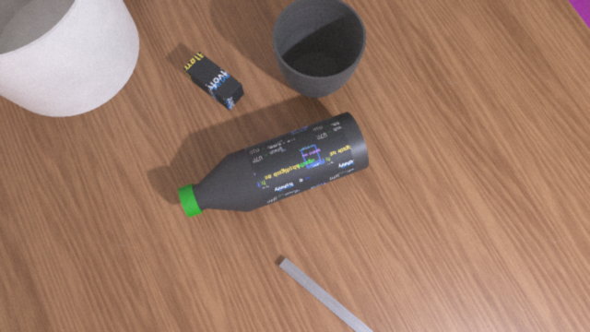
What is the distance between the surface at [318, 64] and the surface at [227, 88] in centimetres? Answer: Roughly 10.8 cm
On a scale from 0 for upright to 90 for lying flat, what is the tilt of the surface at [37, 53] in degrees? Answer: Roughly 0 deg
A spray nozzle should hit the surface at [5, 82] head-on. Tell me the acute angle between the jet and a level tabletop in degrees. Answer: Roughly 0 deg
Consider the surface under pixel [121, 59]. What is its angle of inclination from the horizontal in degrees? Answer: Roughly 88 deg
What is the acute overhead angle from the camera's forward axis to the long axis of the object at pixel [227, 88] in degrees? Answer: Roughly 53 deg
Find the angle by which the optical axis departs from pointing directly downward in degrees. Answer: Roughly 14 deg
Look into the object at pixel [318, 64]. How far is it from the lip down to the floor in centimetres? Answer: Roughly 7.7 cm
